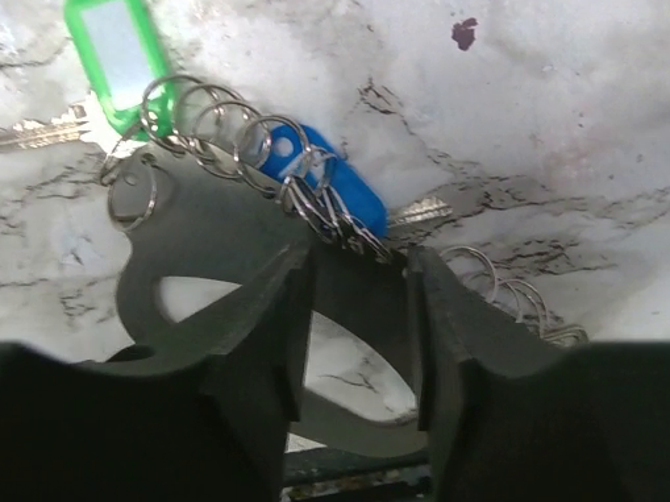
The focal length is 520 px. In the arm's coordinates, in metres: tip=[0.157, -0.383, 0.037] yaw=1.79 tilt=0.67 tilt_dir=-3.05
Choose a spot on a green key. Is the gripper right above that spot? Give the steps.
Green key: at (113, 48)
Where the gripper would land: (357, 241)
Gap right in the image ≈ -0.070 m
Gap up in the image ≈ 0.060 m
Image right, in the arm's axes = (cos(yaw), sin(yaw)) = (cos(1.79), sin(1.79)) = (-0.217, 0.976)
Image up, in the arm's axes = (-sin(yaw), cos(yaw)) = (-0.976, -0.217)
Move = gap right × image right + gap up × image up = -0.070 × (-0.217, 0.976) + 0.060 × (-0.976, -0.217) = (-0.043, -0.081) m
New position = tip + move = (0.157, -0.383) + (-0.043, -0.081) = (0.114, -0.464) m
Length of the move = √((-0.043)² + (-0.081)²) = 0.092 m
Lined up (within 0.02 m)? 0.092 ≥ 0.02, so no
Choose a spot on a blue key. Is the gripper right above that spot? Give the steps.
Blue key: at (336, 182)
Where the gripper would land: (357, 241)
Gap right in the image ≈ -0.006 m
Gap up in the image ≈ 0.019 m
Image right, in the arm's axes = (cos(yaw), sin(yaw)) = (cos(1.79), sin(1.79)) = (-0.217, 0.976)
Image up, in the arm's axes = (-sin(yaw), cos(yaw)) = (-0.976, -0.217)
Move = gap right × image right + gap up × image up = -0.006 × (-0.217, 0.976) + 0.019 × (-0.976, -0.217) = (-0.017, -0.010) m
New position = tip + move = (0.157, -0.383) + (-0.017, -0.010) = (0.140, -0.393) m
Length of the move = √((-0.017)² + (-0.010)²) = 0.01972 m
Lined up (within 0.02 m)? 0.01972 < 0.02, so yes
